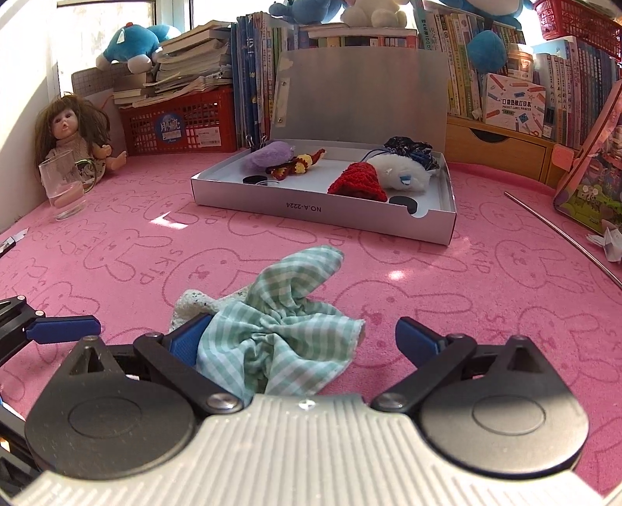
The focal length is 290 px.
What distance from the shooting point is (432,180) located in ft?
1.26

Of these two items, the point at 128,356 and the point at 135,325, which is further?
the point at 135,325

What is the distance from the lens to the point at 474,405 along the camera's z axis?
48mm

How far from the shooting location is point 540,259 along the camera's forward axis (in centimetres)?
22.7

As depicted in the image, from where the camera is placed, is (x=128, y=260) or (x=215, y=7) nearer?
(x=128, y=260)

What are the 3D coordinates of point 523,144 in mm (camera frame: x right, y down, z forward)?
(377, -180, 379)

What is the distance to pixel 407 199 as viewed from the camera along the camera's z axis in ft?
1.04

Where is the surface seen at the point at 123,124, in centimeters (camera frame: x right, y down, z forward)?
(-51.7, -34.4, 63.7)

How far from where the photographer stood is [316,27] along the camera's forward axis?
43.7 centimetres

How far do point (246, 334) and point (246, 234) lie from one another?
6.81 inches

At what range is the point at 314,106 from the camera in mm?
480

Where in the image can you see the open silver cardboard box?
[326,212]

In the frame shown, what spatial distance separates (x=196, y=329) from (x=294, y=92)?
1.619 feet

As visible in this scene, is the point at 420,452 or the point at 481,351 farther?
the point at 481,351

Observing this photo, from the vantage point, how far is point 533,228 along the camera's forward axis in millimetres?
279

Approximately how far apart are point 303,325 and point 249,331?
0.02 m

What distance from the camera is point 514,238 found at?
0.26m

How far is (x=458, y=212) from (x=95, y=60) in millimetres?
879
